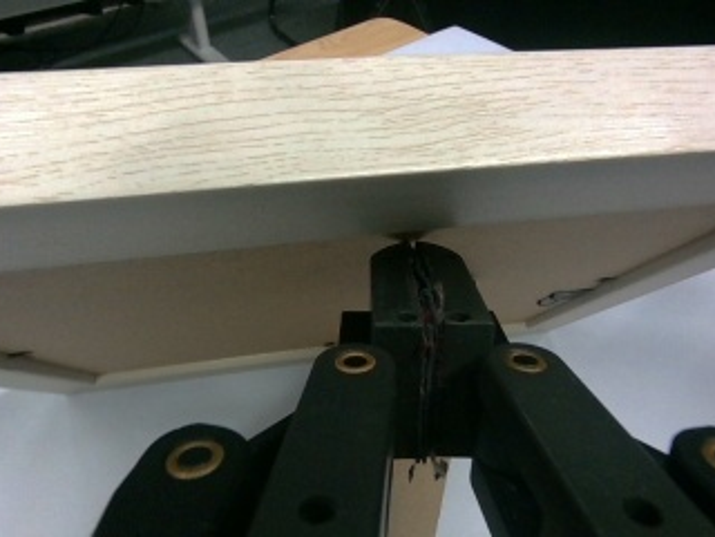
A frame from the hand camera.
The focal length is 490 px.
the depth at the surface at <450, 430> in millimeters? Digits only. -> 82
I'd like to know the distance between the surface at <450, 430> and the surface at <452, 184>. Measure in millimeters. Digits only. -> 41
Give me the range from the camera to the surface at <1, 126>. Measure in millimeters. Digits only. -> 71
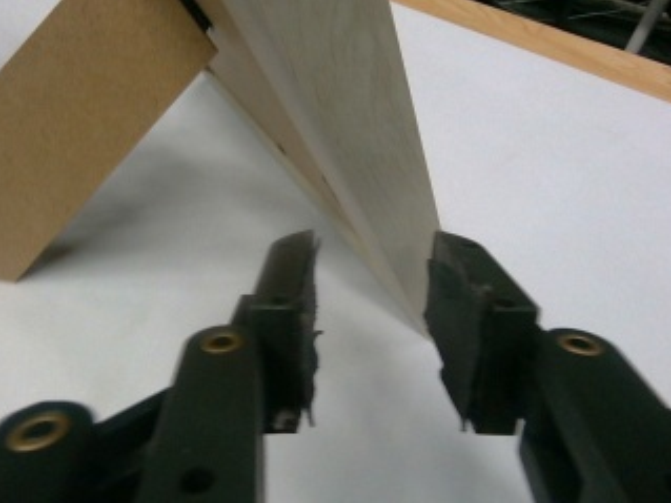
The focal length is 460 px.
the depth at the surface at <72, 47> in millimeters? Digits only. -> 151
I'd like to know the distance between the surface at <512, 192> and the surface at <531, 426>. Measure in millimeters. Digits only. -> 212
Give me the range from the camera to the surface at <301, 335>. Measure in millimeters. Digits only. -> 76
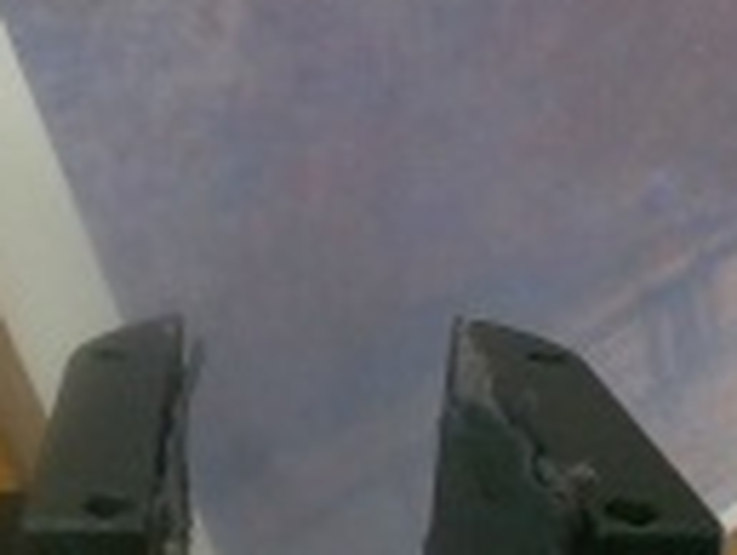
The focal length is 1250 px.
the depth at the surface at <557, 271> in millimeters? Digits only. -> 148
I'd like to know the distance between the surface at <722, 477> and the surface at <351, 111>. Measure in millimeters. Digits only. -> 91
Give me the range from the camera to the surface at <351, 111>. Measure in millimeters. Digits only. -> 130
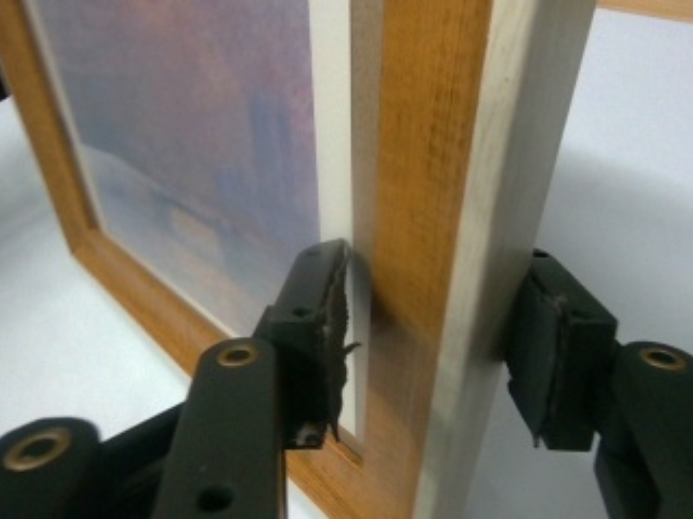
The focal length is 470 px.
the depth at the surface at <61, 271> in millimeters? Digits only. -> 287
I'd like to know the distance between the surface at <635, 373> and the surface at <481, 78>. Measure in millimeters. Digits only. -> 45
Give me the range from the camera to the surface at <432, 489>. Measure in millimeters. Digits only. -> 96
